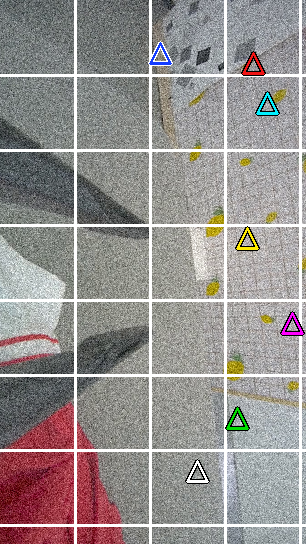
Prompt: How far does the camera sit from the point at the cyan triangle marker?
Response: 0.76 m

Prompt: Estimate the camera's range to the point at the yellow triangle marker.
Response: 0.82 m

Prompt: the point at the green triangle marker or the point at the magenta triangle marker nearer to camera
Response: the point at the magenta triangle marker

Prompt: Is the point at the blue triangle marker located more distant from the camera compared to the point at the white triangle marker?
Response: yes

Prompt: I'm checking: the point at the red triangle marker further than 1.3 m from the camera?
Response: no

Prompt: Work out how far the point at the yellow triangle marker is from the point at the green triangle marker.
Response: 0.87 m

